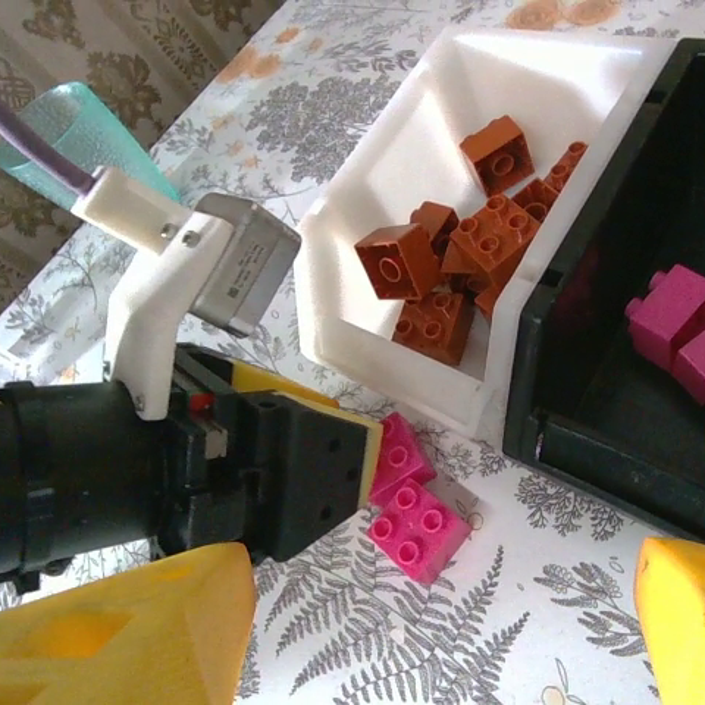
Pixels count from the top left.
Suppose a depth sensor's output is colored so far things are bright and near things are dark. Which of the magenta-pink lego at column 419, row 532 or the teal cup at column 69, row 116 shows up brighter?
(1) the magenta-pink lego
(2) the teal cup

2

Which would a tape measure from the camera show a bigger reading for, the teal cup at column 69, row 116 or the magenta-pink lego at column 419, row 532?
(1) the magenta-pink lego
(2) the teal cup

2

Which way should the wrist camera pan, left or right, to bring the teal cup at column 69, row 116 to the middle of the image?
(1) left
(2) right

1

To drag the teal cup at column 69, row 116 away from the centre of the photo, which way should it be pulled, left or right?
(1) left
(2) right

1

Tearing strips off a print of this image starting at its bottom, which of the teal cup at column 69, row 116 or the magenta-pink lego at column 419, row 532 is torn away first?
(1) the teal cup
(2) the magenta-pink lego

2

